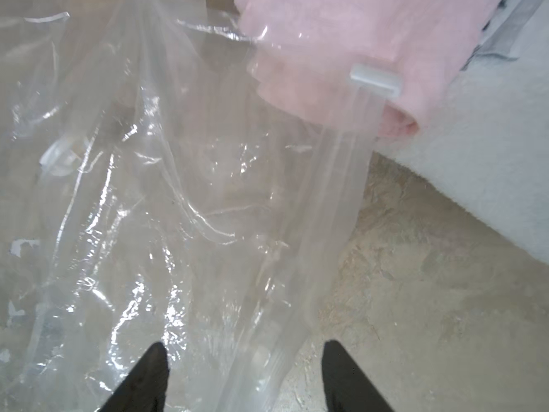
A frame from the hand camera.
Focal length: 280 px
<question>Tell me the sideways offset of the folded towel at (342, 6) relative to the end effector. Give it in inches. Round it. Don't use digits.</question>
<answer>three inches to the right</answer>
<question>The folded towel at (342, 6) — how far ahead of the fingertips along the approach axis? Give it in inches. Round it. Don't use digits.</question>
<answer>seven inches</answer>
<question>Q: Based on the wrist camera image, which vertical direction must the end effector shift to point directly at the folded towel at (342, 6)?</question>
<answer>up</answer>
